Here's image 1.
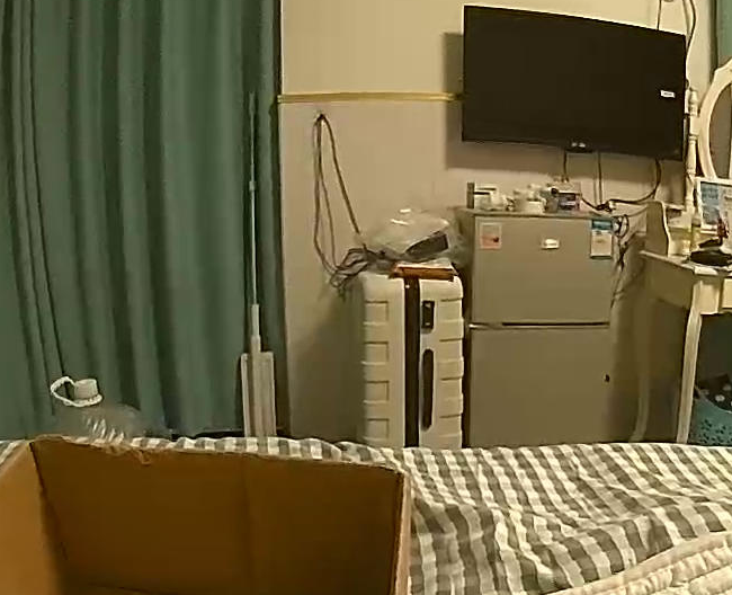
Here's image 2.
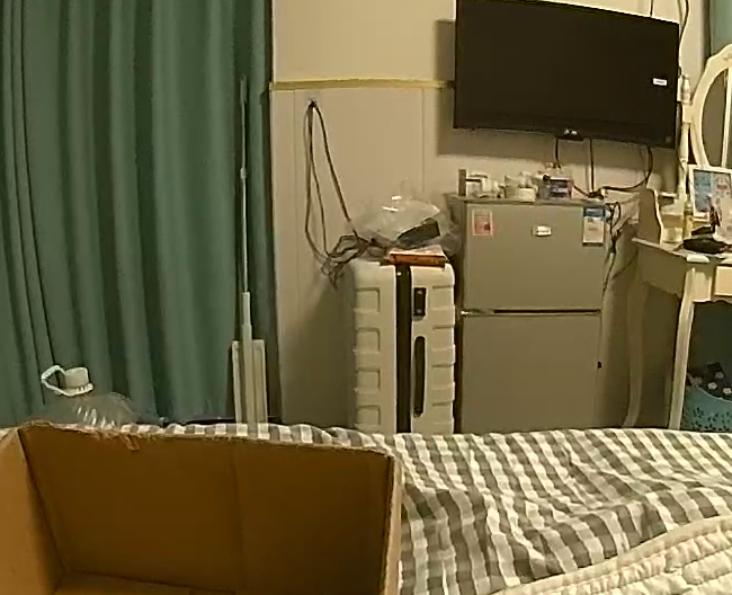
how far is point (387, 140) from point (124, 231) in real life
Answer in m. 0.89 meters.
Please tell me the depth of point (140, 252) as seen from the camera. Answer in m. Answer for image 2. 2.24 meters.
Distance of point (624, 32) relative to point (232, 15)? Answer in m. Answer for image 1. 1.23 meters.
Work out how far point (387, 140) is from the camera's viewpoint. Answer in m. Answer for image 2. 2.13 meters.
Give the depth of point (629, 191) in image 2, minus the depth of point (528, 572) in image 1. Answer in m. 1.77 meters.
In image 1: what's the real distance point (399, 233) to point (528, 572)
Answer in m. 1.54 meters.
